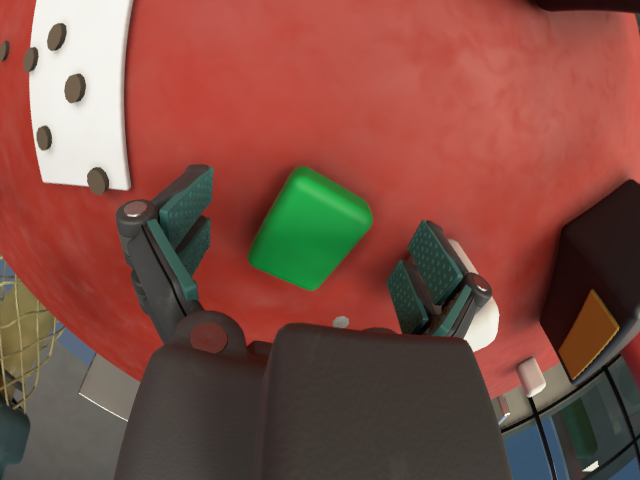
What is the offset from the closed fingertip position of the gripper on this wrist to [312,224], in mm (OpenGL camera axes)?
(0, 5, -17)

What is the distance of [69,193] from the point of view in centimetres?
16.0

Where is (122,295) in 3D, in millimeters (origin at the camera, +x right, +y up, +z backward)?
(-251, -70, -245)

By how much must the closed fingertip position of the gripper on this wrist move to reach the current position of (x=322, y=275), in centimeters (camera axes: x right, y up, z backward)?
(0.6, -3.0, -4.2)

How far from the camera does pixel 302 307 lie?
0.803ft

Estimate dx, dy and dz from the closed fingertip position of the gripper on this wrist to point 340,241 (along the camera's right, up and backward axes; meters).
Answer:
(0.018, -0.005, -0.025)

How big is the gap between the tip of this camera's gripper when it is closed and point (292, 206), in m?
0.02

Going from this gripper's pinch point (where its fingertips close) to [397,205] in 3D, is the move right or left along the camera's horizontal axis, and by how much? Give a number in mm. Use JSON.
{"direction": "right", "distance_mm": 62}

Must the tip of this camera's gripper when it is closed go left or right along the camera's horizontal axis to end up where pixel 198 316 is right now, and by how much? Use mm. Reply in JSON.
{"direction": "left", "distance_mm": 22}

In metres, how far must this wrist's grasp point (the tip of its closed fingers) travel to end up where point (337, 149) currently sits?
0.06

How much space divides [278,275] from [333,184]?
2.96 inches

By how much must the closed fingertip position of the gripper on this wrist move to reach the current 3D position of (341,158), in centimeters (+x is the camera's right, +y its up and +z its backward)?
(1.8, 4.9, -2.3)

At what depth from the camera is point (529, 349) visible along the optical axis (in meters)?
0.37

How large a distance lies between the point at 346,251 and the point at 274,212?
0.05 meters

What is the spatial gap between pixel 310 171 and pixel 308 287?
8.5 centimetres

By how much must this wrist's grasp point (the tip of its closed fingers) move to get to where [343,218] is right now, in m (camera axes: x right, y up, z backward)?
(0.019, 0.009, -0.015)

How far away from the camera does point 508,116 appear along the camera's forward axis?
0.13 metres

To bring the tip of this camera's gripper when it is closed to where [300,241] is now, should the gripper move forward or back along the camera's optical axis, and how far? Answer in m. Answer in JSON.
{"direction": "forward", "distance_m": 0.024}

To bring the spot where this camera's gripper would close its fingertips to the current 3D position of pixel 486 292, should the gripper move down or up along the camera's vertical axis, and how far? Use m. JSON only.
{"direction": "down", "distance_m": 0.026}

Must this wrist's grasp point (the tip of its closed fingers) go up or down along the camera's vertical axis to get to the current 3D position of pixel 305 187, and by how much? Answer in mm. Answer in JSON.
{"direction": "up", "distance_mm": 25}
